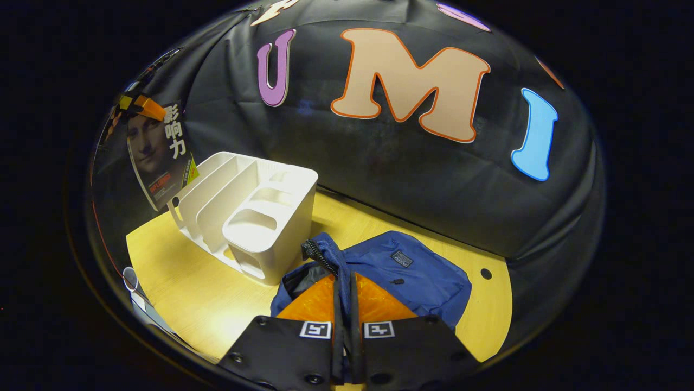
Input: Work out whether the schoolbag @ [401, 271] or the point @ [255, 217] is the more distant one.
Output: The schoolbag is the more distant one.
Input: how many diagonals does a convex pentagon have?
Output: A convex pentagon has five diagonals.
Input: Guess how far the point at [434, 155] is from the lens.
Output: That's 15.4 in.
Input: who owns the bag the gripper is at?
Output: The photo can't tell us who owns it.
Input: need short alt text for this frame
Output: Fisheye wrist-camera view of a gripper at a blue bag beside a white organizer on a wooden table, with colorful letters on a black backdrop.
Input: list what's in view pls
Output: blue bag, white organizer, wooden table, book, colorful letters, black backdrop, gripper with orange fingers and markers
